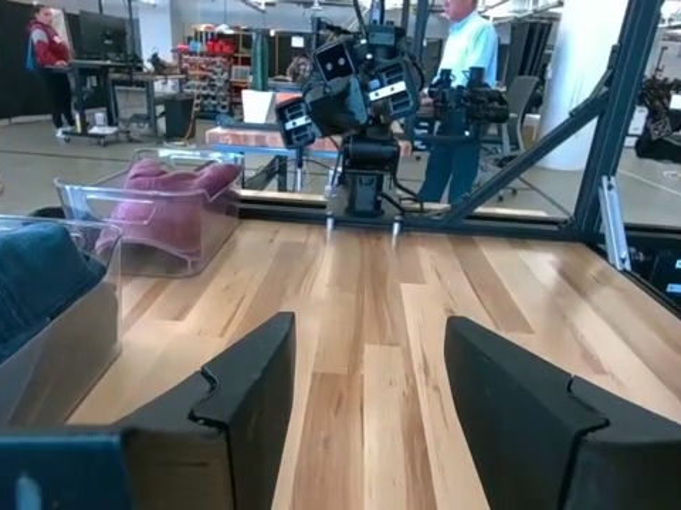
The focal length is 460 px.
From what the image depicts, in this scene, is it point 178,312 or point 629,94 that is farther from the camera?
point 629,94

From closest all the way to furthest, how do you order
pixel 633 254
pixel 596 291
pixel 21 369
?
pixel 21 369, pixel 596 291, pixel 633 254

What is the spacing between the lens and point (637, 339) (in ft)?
1.563

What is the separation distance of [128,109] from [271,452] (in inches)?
190.12

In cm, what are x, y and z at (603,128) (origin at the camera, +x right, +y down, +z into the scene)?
(40.0, -19.3, 69.6)

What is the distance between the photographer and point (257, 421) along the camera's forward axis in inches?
2.75

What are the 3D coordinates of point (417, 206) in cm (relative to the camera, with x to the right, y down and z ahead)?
(13.4, -8.5, 80.1)

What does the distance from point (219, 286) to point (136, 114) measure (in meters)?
4.324

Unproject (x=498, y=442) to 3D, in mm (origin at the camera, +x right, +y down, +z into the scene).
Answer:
(28, 33, 81)

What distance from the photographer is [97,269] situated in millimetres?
327

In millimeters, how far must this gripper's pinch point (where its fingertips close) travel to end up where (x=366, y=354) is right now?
321

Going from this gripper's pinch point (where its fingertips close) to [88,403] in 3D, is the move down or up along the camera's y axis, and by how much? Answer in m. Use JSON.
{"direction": "down", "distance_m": 0.090}

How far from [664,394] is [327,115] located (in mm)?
442

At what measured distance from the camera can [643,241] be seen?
0.757 metres

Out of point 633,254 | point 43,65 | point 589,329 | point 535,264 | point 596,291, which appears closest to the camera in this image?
point 589,329

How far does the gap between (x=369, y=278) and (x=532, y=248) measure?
0.304m

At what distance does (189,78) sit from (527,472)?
4622mm

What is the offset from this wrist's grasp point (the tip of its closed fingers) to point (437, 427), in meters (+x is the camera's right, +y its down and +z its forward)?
(0.062, 0.107, 0.229)

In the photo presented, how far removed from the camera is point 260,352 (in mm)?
83

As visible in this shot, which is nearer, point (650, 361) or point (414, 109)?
point (650, 361)

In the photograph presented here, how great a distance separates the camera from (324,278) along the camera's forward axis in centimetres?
57.1

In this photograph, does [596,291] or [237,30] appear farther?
[237,30]

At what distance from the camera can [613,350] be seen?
0.452 metres

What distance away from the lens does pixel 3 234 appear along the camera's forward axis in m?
0.279

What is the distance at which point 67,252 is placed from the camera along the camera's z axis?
298 millimetres

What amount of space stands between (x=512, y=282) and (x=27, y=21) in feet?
16.167

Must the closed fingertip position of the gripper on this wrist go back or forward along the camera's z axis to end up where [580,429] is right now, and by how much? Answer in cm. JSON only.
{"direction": "back", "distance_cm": 5.0}
